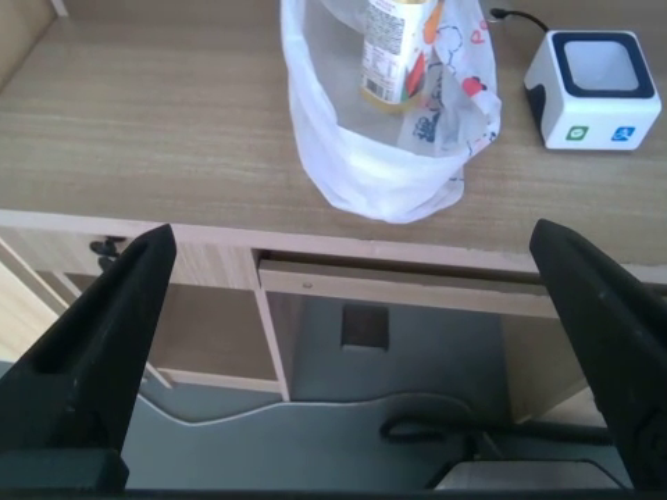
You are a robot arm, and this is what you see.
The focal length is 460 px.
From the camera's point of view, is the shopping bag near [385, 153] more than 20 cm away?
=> yes
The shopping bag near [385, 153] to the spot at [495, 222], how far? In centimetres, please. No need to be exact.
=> about 15 cm
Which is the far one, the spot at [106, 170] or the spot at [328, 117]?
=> the spot at [106, 170]
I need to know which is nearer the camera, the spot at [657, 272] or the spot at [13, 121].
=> the spot at [657, 272]
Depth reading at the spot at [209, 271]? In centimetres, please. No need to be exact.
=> about 52 cm
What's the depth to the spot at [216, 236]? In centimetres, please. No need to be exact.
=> about 43 cm
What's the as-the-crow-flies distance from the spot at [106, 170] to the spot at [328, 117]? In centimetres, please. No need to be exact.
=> about 25 cm
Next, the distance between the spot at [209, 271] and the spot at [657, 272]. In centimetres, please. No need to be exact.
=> about 44 cm
